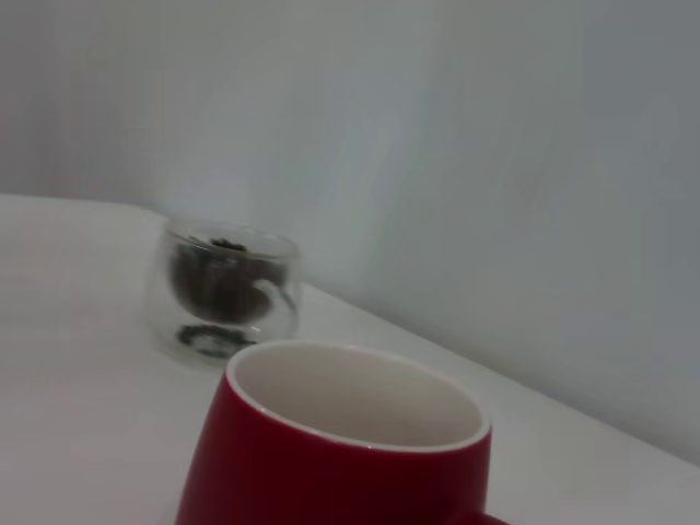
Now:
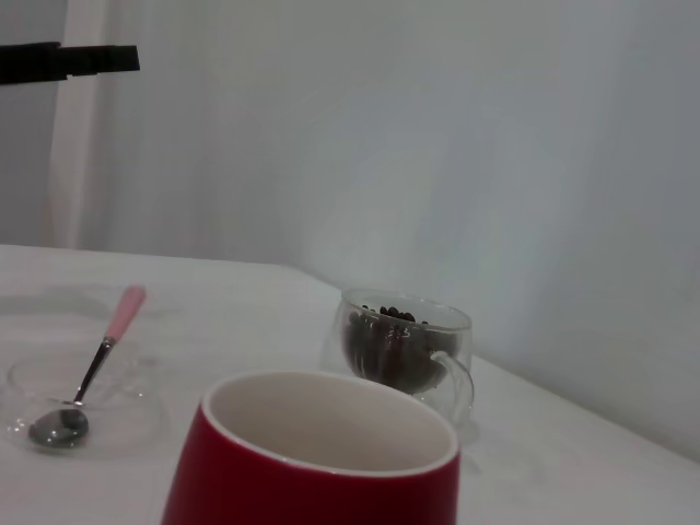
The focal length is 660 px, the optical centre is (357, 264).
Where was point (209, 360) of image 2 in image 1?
[25, 298]
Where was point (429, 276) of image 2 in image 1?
[276, 212]
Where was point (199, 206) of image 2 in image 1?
[34, 140]
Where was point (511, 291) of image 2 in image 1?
[353, 225]
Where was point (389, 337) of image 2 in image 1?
[213, 267]
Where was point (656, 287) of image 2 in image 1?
[481, 218]
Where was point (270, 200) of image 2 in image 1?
[112, 134]
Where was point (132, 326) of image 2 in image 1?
out of view
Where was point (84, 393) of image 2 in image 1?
out of view
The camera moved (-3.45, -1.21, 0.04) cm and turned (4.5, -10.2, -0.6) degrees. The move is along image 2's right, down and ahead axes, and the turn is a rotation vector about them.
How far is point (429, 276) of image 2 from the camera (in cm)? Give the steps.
Same point in image 1: (276, 212)
Lens distortion: small
Corrected for the turn = (276, 212) rotated by (-4.5, 10.2, 0.6) degrees = (394, 264)
Shift in x = 394 - 429 = -35 px
Pixels from centre = 394 - 357 = 37 px
Depth = (focal length · move right - pixels from centre · move ahead) / shift = (660 · (-3.45) - 37 · 0.04) / (-35) = (-2277 - 1.48) / (-35) = -2278.48 / (-35) = 65.1 cm
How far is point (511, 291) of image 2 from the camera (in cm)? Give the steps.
Same point in image 1: (353, 225)
Lens distortion: small
Corrected for the turn = (353, 225) rotated by (-4.5, 10.2, 0.6) degrees = (472, 277)
Shift in x = 472 - 511 = -39 px
Pixels from centre = 472 - 357 = 115 px
Depth = (focal length · move right - pixels from centre · move ahead) / shift = (660 · (-3.45) - 115 · 0.04) / (-39) = (-2277 - 4.6) / (-39) = -2281.6 / (-39) = 58.5 cm
